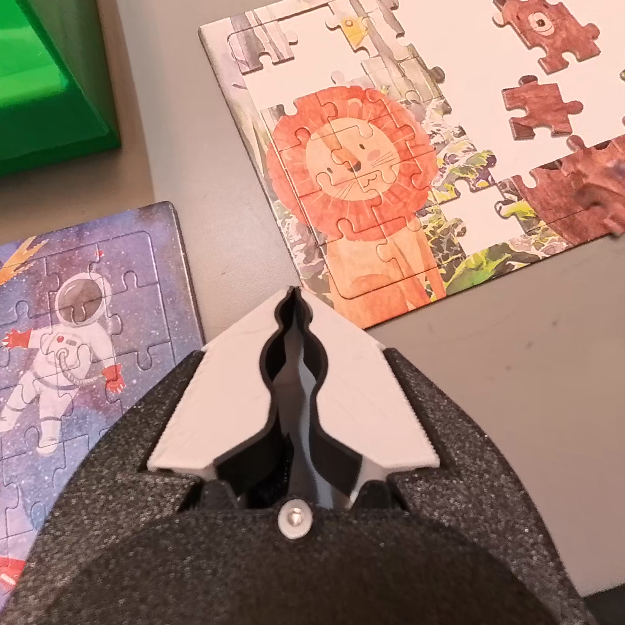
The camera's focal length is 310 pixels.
the surface at (128, 362) distance from viewpoint (centimeters):
14.1
the surface at (149, 285) distance from viewpoint (centimeters):
15.1
the surface at (332, 137) distance from viewpoint (centimeters):
17.8
